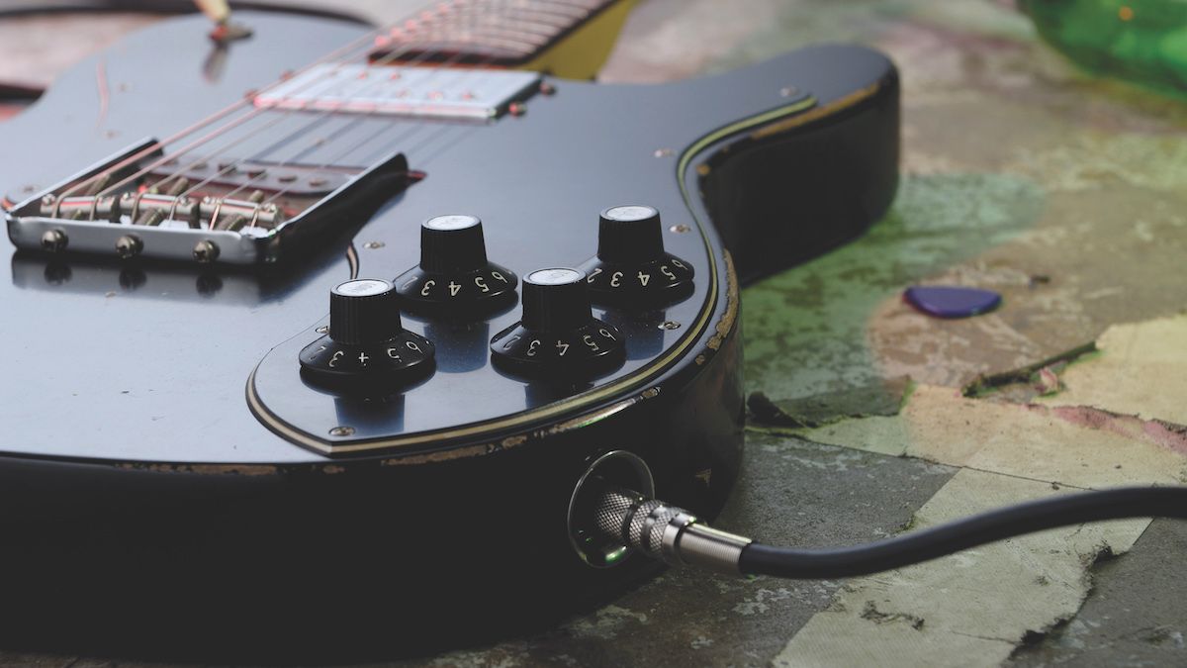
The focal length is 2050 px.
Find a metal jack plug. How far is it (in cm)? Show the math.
Pixel: (661, 530)
Edges: (589, 501), (737, 560)
Span in the image = √((737 - 589)² + (560 - 501)²) = 159 px
Real span ≈ 3.2 cm
Depth = focal length × real span / span in the image = 2050 × 3.2 / 159 = 41.3 cm
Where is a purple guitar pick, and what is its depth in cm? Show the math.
Pixel: (951, 300)
Edges: (902, 297), (1001, 302)
Span in the image = √((1001 - 902)² + (302 - 297)²) = 99 px
Real span ≈ 3.0 cm
Depth = focal length × real span / span in the image = 2050 × 3.0 / 99 = 62.1 cm
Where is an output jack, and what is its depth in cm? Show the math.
Pixel: (584, 503)
Edges: (583, 560), (625, 450)
Span in the image = √((625 - 583)² + (560 - 450)²) = 118 px
Real span ≈ 2.4 cm
Depth = focal length × real span / span in the image = 2050 × 2.4 / 118 = 41.7 cm
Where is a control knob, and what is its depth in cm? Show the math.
Pixel: (558, 331)
Edges: (503, 330), (624, 346)
Span in the image = √((624 - 503)² + (346 - 330)²) = 122 px
Real span ≈ 2.5 cm
Depth = focal length × real span / span in the image = 2050 × 2.5 / 122 = 42.0 cm
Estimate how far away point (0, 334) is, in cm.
45.8
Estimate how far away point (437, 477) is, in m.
0.400
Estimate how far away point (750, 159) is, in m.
0.603
